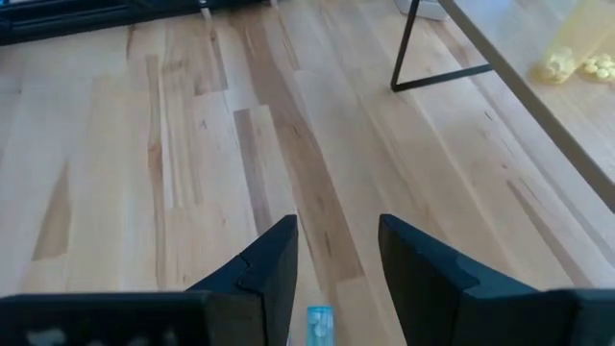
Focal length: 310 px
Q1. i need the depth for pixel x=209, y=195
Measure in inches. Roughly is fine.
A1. The camera is 13 inches from pixel x=209, y=195.

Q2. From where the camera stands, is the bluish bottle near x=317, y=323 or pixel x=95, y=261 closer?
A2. The bluish bottle near x=317, y=323, by the look of it.

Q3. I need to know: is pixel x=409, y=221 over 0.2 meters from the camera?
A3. Yes.

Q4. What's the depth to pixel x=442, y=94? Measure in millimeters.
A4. 395 millimeters or so.

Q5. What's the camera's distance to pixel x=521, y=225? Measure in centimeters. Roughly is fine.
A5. Estimated at 31 centimeters.

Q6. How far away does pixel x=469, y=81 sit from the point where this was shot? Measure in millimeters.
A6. 408 millimeters or so.

